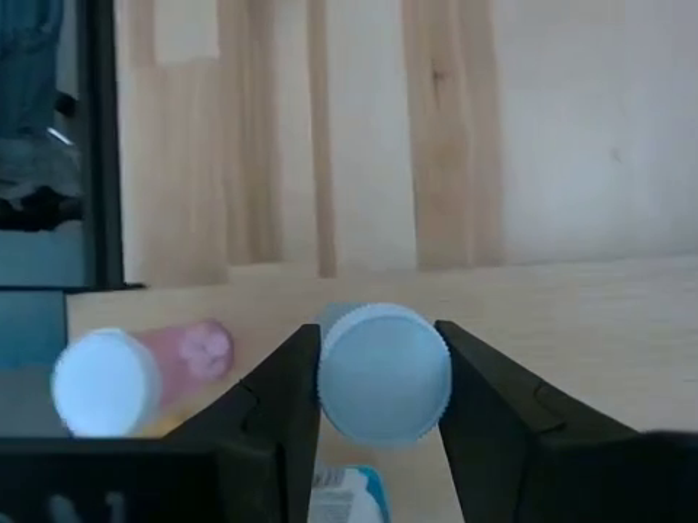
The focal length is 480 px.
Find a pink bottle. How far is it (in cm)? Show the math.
Location: (124, 375)
Endpoints: (139, 332), (146, 425)
Apparent size = sqrt((146 - 139)^2 + (425 - 332)^2) = 93 px
Real size ≈ 2.3 cm
Distance = focal length * real size / apparent size = 480 * 2.3 / 93 = 11.9 cm
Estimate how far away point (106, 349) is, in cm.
11.5
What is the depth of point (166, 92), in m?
0.230
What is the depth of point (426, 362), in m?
0.088
